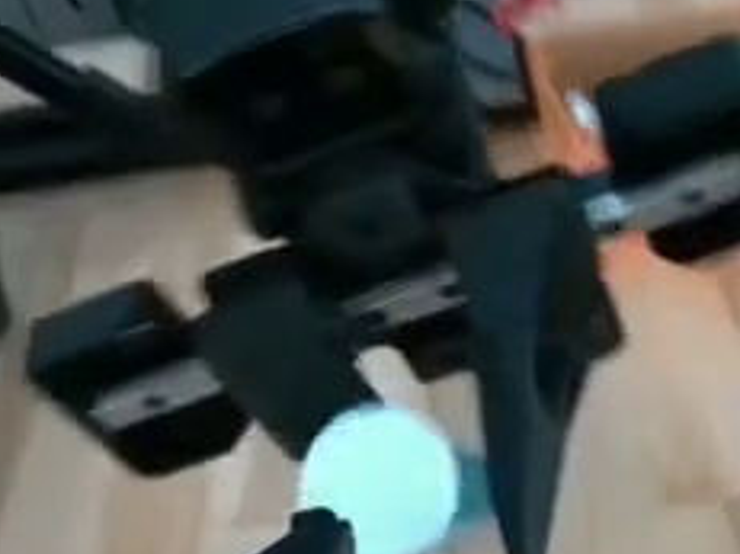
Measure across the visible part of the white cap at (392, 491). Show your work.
Real size ~ 2.6 cm
Opposite edges: (326, 425), (440, 539)
Size in the image = sqrt((440 - 326)**2 + (539 - 425)**2) = 161 px
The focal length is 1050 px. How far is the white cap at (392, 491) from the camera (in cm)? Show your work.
Distance = focal length * real size / size in the image = 1050 * 2.6 / 161 = 17.0 cm
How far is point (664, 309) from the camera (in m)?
0.497
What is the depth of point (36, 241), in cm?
57.5
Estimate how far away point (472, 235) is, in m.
0.222
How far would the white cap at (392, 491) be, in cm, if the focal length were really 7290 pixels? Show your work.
Distance = focal length * real size / size in the image = 7290 * 2.6 / 161 = 117.7 cm
